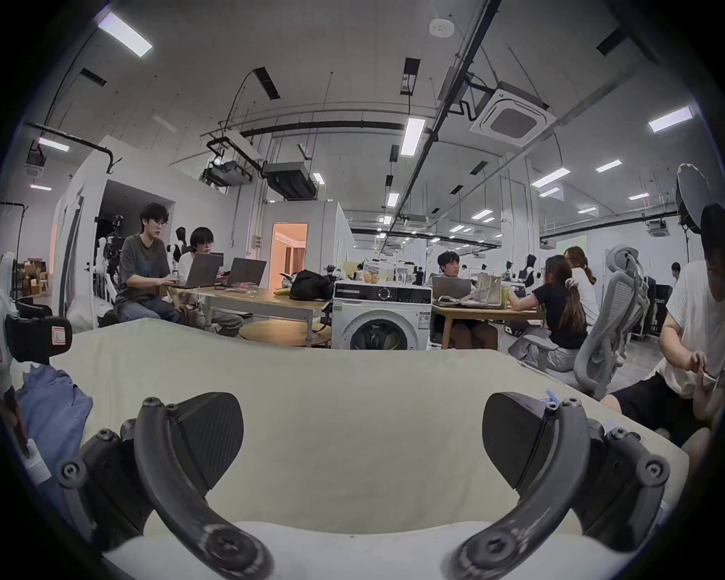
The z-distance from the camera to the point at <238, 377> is 20.8 in.
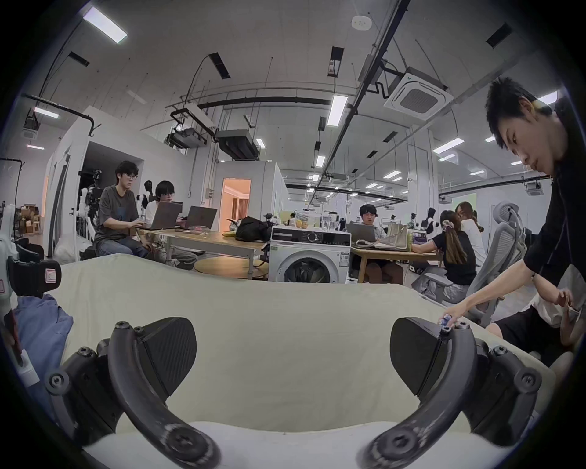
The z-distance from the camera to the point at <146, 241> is 51.3 in.
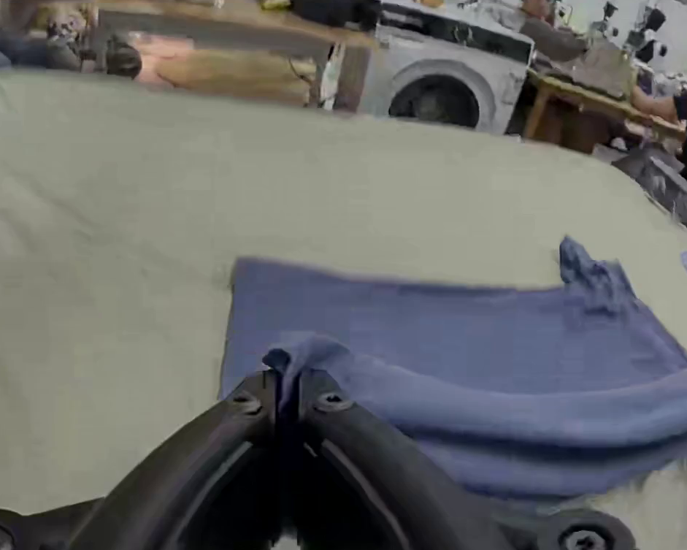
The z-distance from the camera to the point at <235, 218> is 18.2 in.
